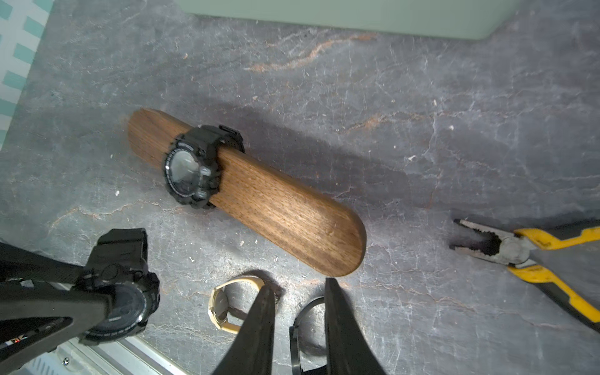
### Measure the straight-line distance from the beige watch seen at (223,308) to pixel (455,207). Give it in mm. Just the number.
271

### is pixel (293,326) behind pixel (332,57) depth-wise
No

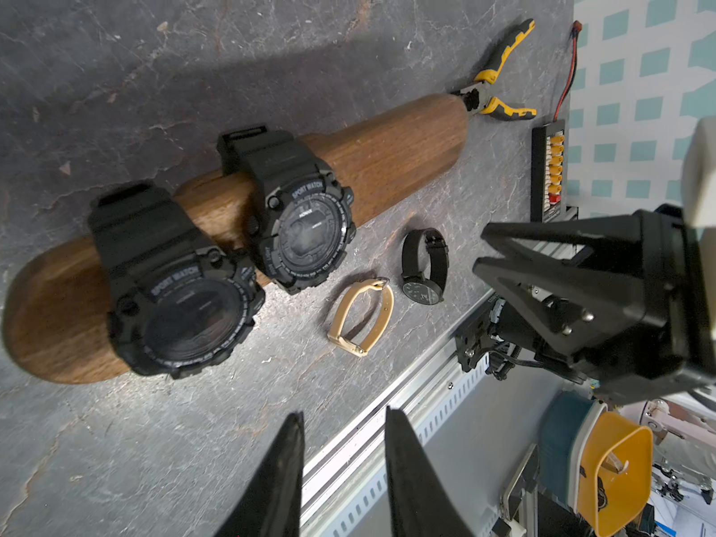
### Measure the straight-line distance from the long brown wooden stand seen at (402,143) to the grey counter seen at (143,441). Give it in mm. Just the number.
242

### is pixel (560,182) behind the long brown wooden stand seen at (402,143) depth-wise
Yes

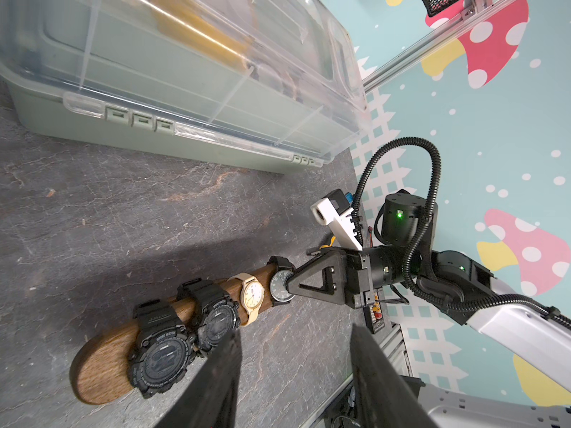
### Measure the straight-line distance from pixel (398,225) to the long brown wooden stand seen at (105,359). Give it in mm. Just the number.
342

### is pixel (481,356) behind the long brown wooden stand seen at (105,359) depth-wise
Yes

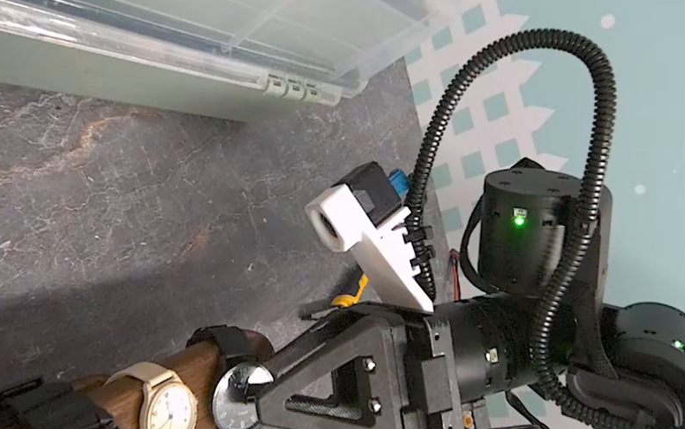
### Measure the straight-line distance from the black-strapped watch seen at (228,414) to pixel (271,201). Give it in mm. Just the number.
241

